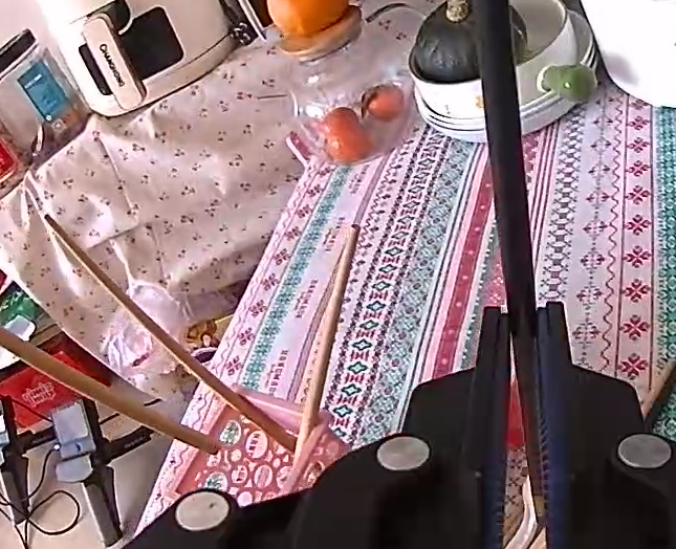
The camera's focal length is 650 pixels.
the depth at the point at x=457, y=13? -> 50.0 cm.
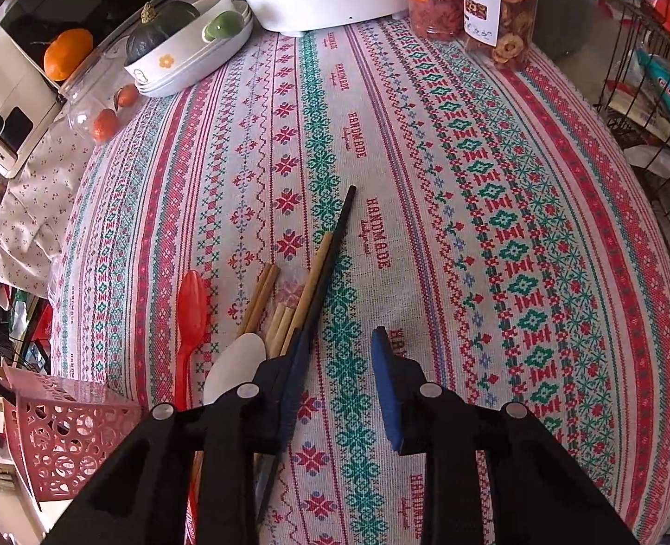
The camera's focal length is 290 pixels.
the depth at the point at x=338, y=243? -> 14.5 cm.
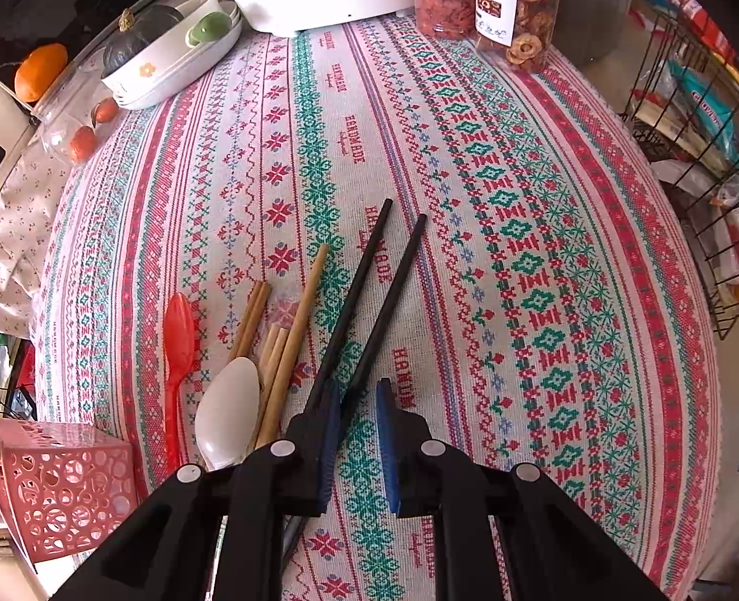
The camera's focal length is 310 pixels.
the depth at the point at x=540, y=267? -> 12.4 cm.
